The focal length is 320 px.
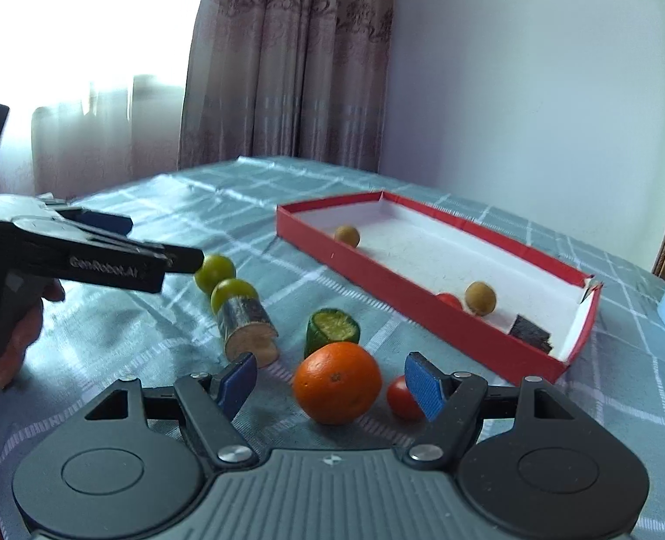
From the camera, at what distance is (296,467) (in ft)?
0.17

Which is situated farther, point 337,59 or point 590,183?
point 337,59

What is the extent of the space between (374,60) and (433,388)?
4.886 feet

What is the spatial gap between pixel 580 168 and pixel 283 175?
93.9 centimetres

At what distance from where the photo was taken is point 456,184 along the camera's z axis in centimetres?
118.9

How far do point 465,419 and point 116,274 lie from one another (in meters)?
0.15

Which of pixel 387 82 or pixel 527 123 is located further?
pixel 387 82

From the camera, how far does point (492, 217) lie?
21.49 inches

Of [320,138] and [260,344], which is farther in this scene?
[320,138]

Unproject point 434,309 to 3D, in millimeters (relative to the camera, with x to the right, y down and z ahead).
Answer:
(73, 28, 224)

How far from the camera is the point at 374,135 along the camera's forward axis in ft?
4.57

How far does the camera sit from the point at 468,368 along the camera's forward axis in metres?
0.20

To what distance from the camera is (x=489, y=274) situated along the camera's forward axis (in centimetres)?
32.8

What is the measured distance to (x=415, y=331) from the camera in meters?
0.24

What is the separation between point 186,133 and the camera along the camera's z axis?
2.809 feet

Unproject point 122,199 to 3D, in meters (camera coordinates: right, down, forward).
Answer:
(-0.355, -0.122, 0.462)

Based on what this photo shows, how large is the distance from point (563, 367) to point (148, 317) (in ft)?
0.93

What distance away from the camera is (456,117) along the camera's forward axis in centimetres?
109.9

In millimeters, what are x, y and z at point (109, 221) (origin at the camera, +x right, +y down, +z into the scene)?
(-183, -42, 219)

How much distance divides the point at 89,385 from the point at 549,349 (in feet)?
0.95

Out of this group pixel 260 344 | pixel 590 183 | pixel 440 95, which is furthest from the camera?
pixel 440 95

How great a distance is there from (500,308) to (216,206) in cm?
38.8

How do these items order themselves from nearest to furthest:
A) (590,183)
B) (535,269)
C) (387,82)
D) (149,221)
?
(535,269) < (149,221) < (590,183) < (387,82)
